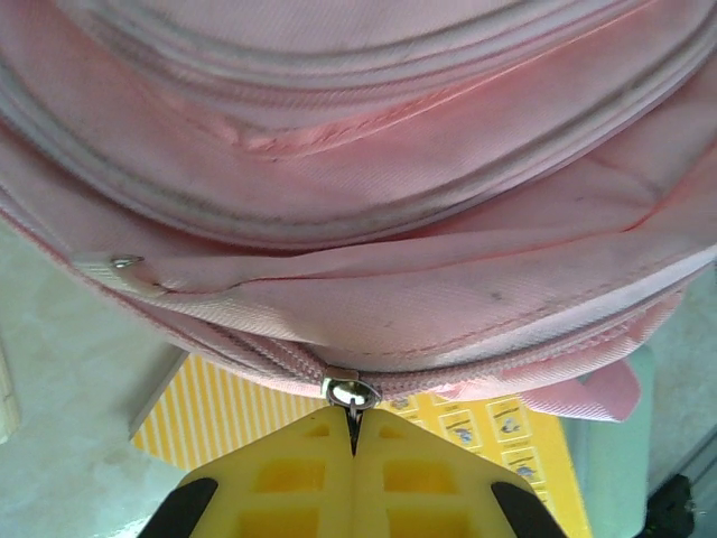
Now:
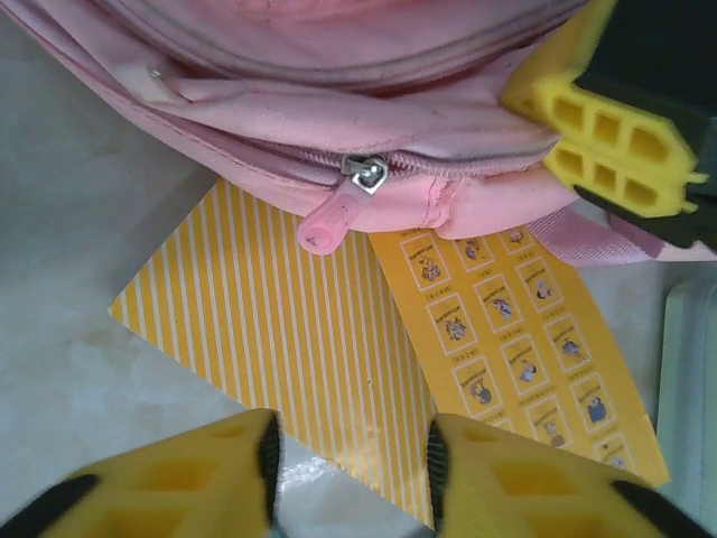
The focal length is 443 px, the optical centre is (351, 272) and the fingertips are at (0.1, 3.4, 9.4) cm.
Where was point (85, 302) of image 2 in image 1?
[103, 429]
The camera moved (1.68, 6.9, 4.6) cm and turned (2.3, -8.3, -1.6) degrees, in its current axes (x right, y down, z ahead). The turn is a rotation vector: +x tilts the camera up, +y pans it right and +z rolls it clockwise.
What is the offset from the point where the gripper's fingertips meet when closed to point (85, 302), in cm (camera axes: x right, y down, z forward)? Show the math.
Match in image 1: (103, 429)
Lens distortion: small
Corrected for the turn = (103, 429) rotated by (-2.3, 8.3, 1.6) degrees = (174, 432)
Parallax in y = 432 - 302 = 130 px
Pixels from centre = 432 - 272 = 160 px
Depth = (focal length * move down - pixels from centre * move ahead) / parallax = (443 * 6.9 - 160 * 4.6) / 130 = (3056.7 - 736) / 130 = 2320.7 / 130 = 17.9 cm
Right of the camera = (x - centre x) * depth / focal length = (85 - 351) * 17.9 / 443 = -10.7 cm
Down from the camera = (y - centre y) * depth / focal length = (302 - 272) * 17.9 / 443 = 1.2 cm
Offset = (right, down, depth) - fingertips = (-10.7, 1.2, 17.9) - (0.1, 3.4, 9.4) = (-10.8, -2.2, 8.5) cm
If I closed now, would that point be between the fingertips? no
